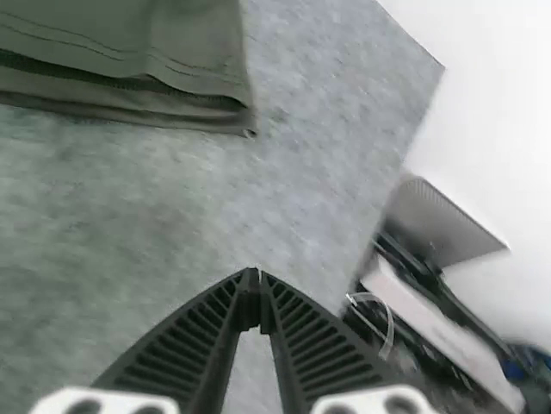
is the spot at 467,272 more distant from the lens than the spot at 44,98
Yes.
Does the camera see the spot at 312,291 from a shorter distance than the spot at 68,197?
No.
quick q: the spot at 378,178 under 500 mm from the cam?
Yes.
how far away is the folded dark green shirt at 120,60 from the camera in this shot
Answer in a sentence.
The folded dark green shirt at 120,60 sits about 188 mm away.
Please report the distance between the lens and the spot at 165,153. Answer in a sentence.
Its depth is about 209 mm.
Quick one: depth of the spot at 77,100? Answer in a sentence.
It's about 183 mm away.
